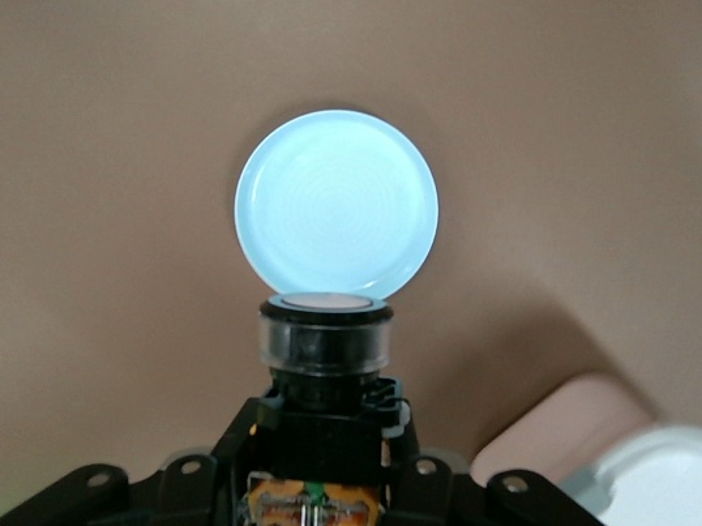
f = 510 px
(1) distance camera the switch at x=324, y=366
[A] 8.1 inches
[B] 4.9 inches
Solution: [B] 4.9 inches
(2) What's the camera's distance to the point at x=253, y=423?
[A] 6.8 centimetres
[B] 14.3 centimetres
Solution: [B] 14.3 centimetres
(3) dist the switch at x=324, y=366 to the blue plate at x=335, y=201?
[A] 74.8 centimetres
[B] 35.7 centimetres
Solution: [B] 35.7 centimetres
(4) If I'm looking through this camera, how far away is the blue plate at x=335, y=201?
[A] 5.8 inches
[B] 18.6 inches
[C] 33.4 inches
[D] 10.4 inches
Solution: [B] 18.6 inches
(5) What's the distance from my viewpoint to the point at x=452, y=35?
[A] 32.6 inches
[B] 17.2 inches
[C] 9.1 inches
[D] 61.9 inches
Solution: [B] 17.2 inches
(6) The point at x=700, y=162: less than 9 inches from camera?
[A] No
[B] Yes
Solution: [A] No
